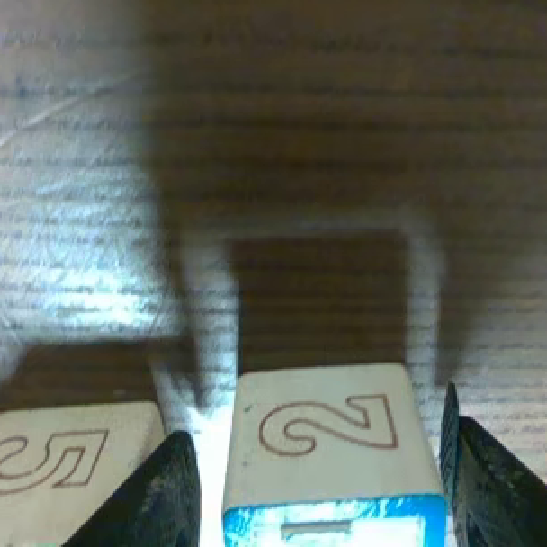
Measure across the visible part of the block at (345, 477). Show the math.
Real size ≈ 2.9 cm
Edges: (227, 477), (438, 477)
Size in pixels = 438 − 227 = 211 px
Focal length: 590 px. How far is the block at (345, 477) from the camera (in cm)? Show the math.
Depth = focal length × real size ÷ size in pixels = 590 × 2.9 ÷ 211 = 8.1 cm
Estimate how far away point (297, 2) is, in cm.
7.9
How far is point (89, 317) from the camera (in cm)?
9.7
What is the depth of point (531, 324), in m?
0.101
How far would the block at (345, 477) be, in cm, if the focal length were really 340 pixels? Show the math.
Depth = focal length × real size ÷ size in pixels = 340 × 2.9 ÷ 211 = 4.7 cm
